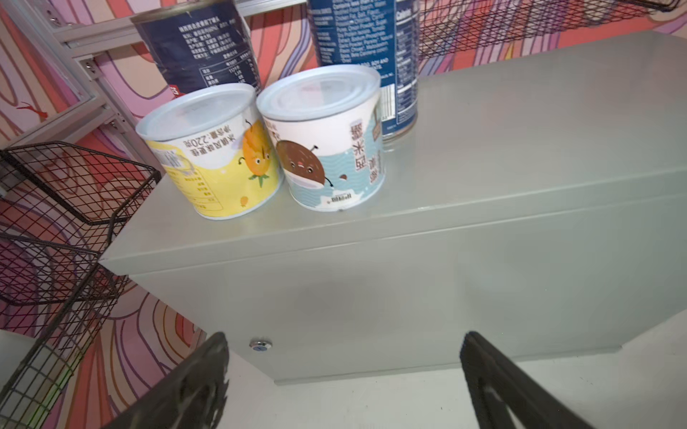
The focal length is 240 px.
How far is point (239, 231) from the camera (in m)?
0.164
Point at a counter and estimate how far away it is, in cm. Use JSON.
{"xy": [521, 156], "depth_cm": 16.6}
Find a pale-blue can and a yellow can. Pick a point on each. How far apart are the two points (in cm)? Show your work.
Pale-blue can: at (326, 148), depth ≈ 13.2 cm
Yellow can: at (215, 156), depth ≈ 14.4 cm
Offset across the image ≈ 6.8 cm
Depth offset = 14.4 − 13.2 = 1.2 cm
Straight-line distance = √(offset across the image² + depth offset²) = √(6.8² + 1.2²) = 6.9 cm
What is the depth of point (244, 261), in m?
0.177
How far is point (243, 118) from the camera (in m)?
0.147
